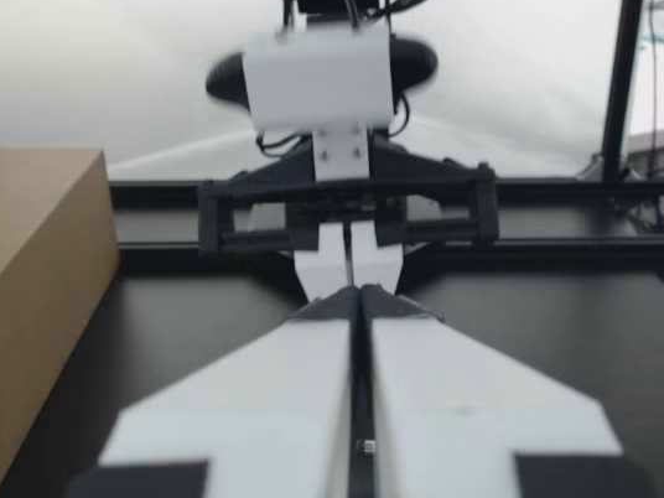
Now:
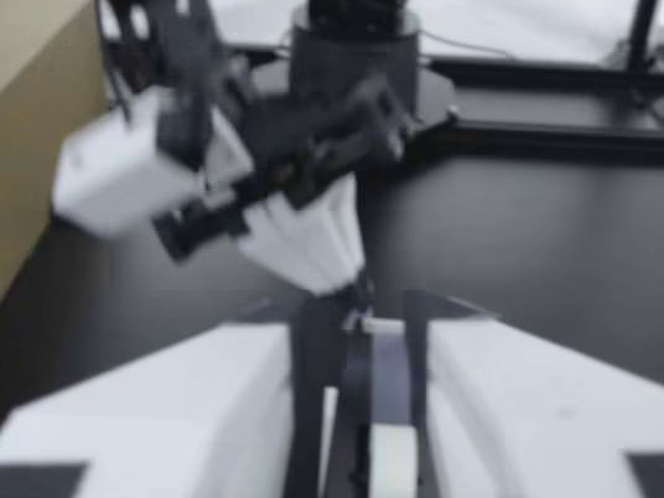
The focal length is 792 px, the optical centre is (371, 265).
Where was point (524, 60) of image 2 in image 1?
[507, 177]
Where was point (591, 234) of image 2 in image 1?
[580, 340]
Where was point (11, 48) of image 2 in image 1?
[34, 205]
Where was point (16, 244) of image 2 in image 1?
[39, 384]
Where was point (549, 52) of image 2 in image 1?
[530, 168]
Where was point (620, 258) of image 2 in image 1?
[608, 361]
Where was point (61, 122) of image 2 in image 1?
[78, 266]
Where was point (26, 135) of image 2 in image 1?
[48, 282]
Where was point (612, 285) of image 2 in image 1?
[602, 388]
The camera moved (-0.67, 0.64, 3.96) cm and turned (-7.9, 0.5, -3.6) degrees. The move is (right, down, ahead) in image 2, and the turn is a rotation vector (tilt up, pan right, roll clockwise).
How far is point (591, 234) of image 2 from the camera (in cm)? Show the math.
Same point in image 1: (580, 340)
Lens distortion: small
Corrected for the turn = (580, 340) rotated by (7.9, -0.5, 3.6) degrees = (570, 243)
Parallax in x = 570 - 591 = -21 px
Pixels from centre = 570 - 371 = 199 px
Depth = (focal length · move right - pixels from centre · move ahead) / parallax = (792 · (-0.67) - 199 · 3.96) / (-21) = (-530.64 - 788.04) / (-21) = -1318.68 / (-21) = 62.8 cm
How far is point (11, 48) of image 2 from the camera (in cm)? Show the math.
Same point in image 1: (34, 205)
Lens distortion: small
Corrected for the turn = (34, 205) rotated by (7.9, -0.5, 3.6) degrees = (26, 71)
Parallax in y = 71 - 48 = 23 px
Pixels from centre = 71 - 265 = -194 px
Depth = (focal length · move down - pixels from centre · move ahead) / parallax = (792 · 0.64 - (-194) · 3.96) / 23 = (506.88 - (-768.24)) / 23 = 1275.12 / 23 = 55.4 cm
